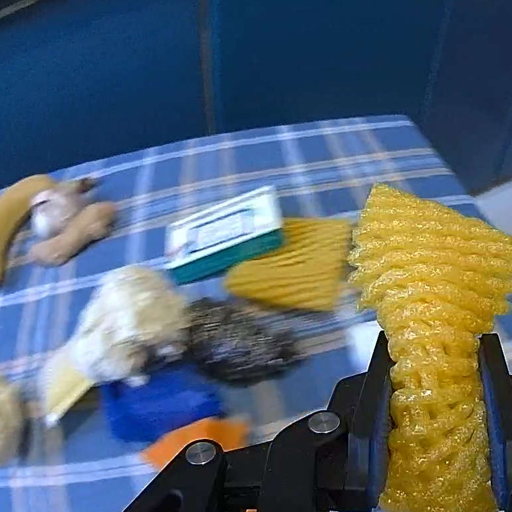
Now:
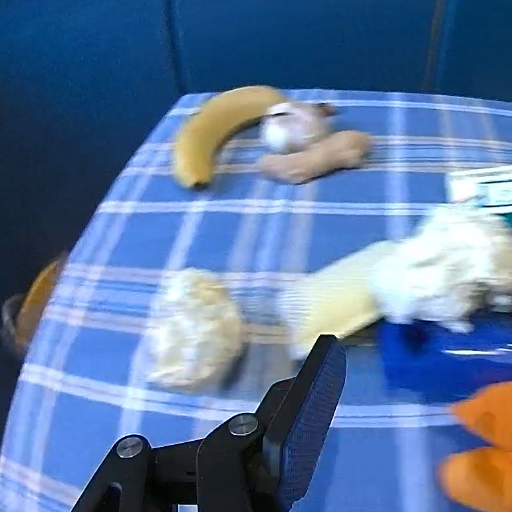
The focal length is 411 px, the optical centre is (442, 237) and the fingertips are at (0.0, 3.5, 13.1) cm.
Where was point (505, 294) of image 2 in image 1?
[166, 344]
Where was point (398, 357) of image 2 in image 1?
[113, 414]
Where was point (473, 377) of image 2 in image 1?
[152, 425]
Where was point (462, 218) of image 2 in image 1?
[114, 283]
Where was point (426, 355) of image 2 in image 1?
[120, 410]
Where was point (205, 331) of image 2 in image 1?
out of view
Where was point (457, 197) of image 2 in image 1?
[173, 247]
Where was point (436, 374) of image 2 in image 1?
[130, 426]
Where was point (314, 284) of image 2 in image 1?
[54, 360]
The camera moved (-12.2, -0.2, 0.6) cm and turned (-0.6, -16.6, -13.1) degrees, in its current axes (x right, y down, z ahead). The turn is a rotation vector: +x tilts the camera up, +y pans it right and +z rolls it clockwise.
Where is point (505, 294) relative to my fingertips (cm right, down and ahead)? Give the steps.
Match in image 1: (166, 344)
Lens distortion: too large to triangulate
Estimated depth ≈ 19.3 cm
Right of the camera = (x - centre x) * depth / focal length = (505 - 442) * 19.3 / 411 = 3.0 cm
Down from the camera = (y - centre y) * depth / focal length = (294 - 237) * 19.3 / 411 = 2.7 cm
From the fingertips = (right, down, depth) - fingertips = (3.0, 2.7, 19.3) - (0.0, 3.5, 13.1) = (3.0, -0.8, 6.2) cm
Between the fingers? no
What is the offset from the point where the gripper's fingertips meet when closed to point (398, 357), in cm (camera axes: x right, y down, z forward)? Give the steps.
Match in image 1: (113, 414)
Lens distortion: too large to triangulate
Estimated depth ≈ 19.1 cm
Right of the camera ≈ -2.1 cm
Down from the camera ≈ 5.8 cm
From the fingertips = (right, down, depth) - fingertips = (-2.1, 5.8, 19.1) - (0.0, 3.5, 13.1) = (-2.1, 2.3, 6.0) cm
Between the fingers? no
